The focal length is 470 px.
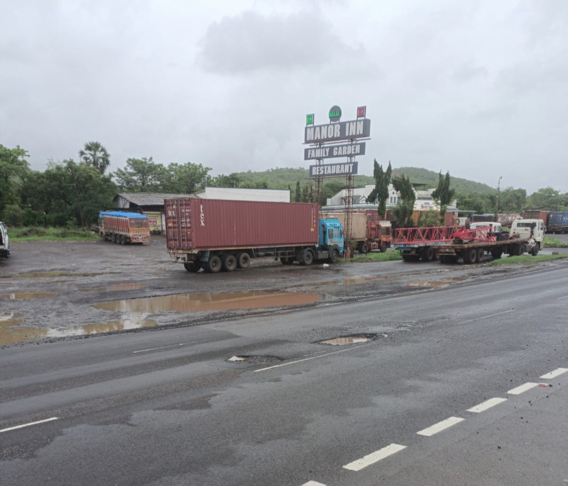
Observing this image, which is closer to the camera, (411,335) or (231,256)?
(411,335)

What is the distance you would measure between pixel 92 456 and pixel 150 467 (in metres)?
0.66

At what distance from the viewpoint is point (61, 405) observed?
5875mm

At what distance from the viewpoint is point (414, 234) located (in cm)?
3195

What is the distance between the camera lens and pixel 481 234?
31.1 meters

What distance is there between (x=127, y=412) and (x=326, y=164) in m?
30.9

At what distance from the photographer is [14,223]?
5050 centimetres

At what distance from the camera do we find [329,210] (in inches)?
2559

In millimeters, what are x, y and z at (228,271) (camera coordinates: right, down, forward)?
(-3007, 1536, 25312)

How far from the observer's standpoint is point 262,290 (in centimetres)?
1852

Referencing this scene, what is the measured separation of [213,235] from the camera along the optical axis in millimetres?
24250

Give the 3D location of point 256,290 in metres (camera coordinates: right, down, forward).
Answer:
(-1.10, 1.90, 18.50)

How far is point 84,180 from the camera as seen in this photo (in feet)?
175

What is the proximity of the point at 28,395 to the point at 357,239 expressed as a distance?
3302cm

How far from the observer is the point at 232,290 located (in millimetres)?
18594

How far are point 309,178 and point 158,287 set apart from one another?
21.9m

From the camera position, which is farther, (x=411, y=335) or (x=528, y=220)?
(x=528, y=220)

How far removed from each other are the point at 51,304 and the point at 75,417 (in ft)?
35.3

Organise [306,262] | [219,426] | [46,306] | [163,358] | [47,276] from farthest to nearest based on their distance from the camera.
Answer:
[306,262], [47,276], [46,306], [163,358], [219,426]

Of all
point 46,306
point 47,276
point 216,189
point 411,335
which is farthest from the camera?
point 216,189

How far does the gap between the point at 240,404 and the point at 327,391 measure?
1199 mm

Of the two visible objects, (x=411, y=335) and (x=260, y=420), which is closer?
(x=260, y=420)

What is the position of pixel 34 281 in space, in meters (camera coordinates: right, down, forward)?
(-11.21, 1.72, 20.92)
